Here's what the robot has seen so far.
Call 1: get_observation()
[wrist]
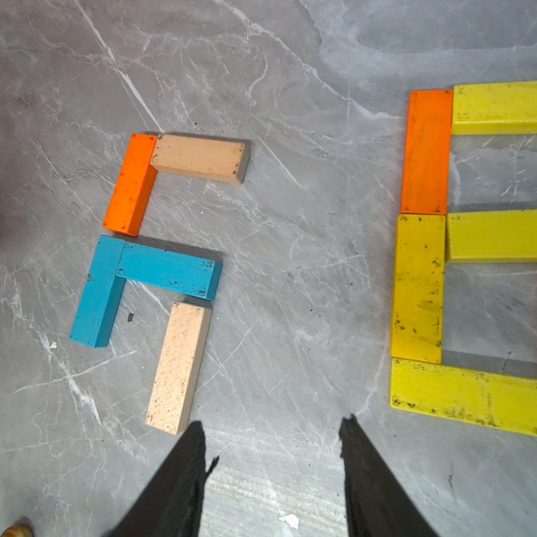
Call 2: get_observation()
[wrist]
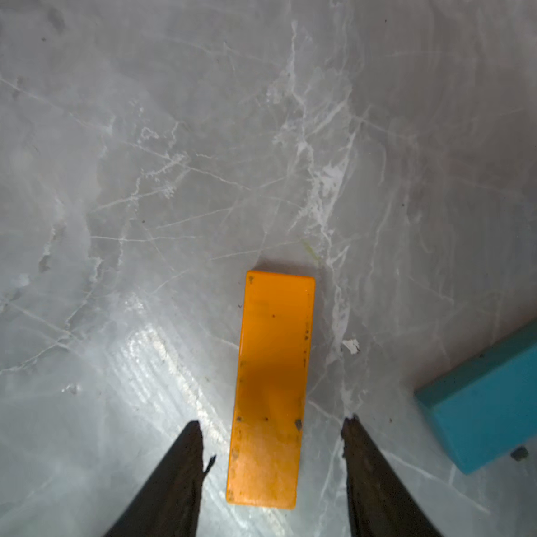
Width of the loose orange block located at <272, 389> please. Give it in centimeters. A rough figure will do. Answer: 3
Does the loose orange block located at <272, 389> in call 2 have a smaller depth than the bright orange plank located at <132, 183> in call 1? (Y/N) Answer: Y
